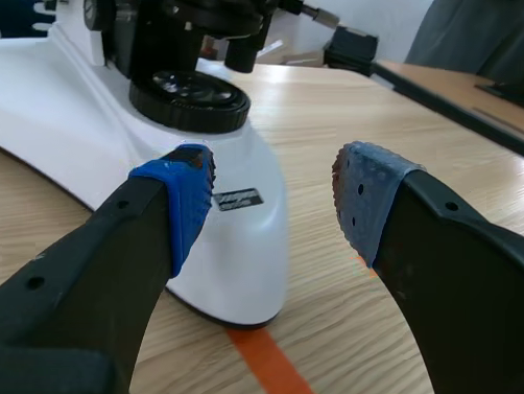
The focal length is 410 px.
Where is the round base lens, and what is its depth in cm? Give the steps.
Location: (193, 96)
Edges: (128, 94), (250, 107)
Size in the image = √((250 − 128)² + (107 − 94)²) = 123 px
Real size ≈ 6.1 cm
Depth = focal length × real size ÷ size in the image = 410 × 6.1 ÷ 123 = 20.3 cm
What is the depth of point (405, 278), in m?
0.11
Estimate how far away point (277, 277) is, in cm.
19.2
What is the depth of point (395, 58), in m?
2.30
